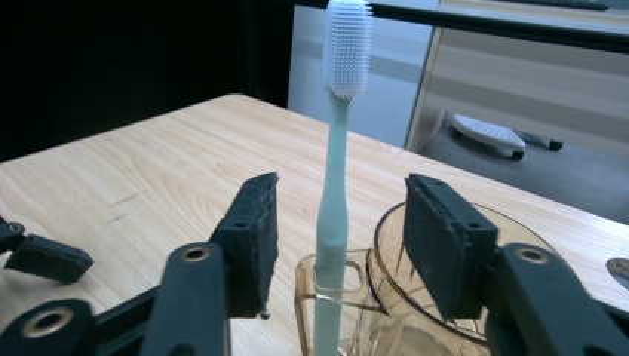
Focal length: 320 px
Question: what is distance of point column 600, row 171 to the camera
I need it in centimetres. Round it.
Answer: 179 cm

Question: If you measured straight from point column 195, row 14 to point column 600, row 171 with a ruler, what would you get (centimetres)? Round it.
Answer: 227 cm

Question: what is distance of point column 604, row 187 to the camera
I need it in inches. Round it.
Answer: 65 in

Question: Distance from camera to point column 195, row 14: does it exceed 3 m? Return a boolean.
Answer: False

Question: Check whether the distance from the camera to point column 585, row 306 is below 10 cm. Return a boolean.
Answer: True

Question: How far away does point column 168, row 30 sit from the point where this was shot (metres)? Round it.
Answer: 1.34 m

